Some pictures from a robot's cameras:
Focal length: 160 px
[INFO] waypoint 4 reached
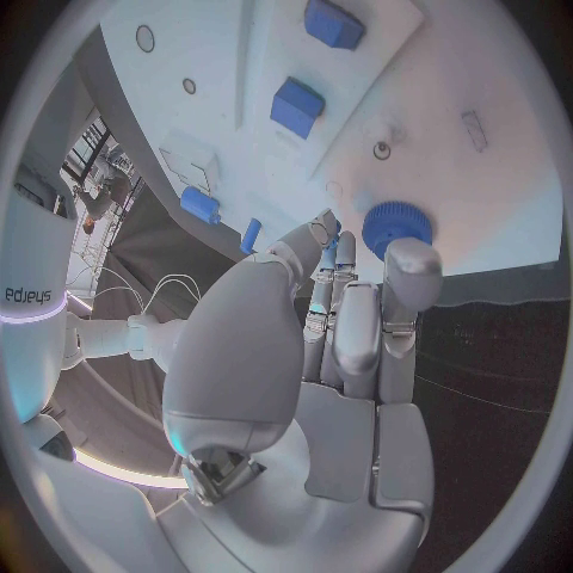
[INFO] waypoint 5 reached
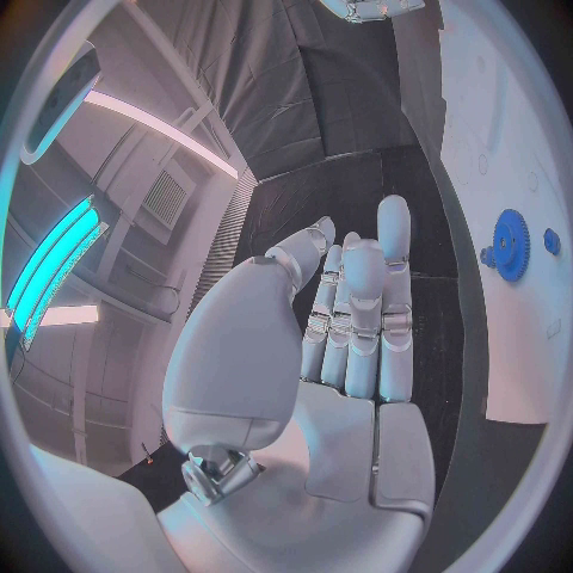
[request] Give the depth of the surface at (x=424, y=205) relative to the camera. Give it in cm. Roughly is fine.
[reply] 62
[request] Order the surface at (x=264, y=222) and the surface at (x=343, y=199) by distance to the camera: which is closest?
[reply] surface at (x=343, y=199)
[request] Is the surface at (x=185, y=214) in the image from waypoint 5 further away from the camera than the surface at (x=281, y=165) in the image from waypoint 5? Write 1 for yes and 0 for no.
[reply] 1
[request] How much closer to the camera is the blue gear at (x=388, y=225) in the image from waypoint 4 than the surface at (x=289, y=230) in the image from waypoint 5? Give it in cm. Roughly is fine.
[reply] 84
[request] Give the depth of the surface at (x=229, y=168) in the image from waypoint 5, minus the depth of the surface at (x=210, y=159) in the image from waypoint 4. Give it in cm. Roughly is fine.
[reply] 138
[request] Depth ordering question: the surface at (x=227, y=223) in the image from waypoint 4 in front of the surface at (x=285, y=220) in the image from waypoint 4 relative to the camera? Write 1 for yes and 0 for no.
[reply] 0
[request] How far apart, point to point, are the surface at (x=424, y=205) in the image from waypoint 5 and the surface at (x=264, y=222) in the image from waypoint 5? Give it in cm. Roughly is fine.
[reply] 98
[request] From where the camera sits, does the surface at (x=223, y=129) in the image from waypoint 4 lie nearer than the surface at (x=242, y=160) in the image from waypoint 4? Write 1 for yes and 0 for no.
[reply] 1
